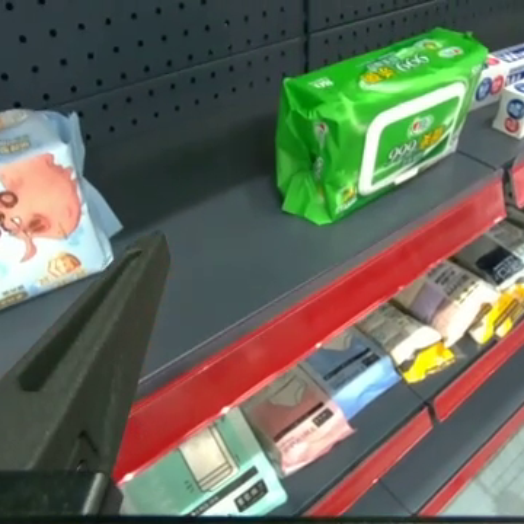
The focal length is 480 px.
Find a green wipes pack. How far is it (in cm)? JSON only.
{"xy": [373, 111], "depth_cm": 34.7}
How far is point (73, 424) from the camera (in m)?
0.08
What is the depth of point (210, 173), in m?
0.47
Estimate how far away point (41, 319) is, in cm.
33.4
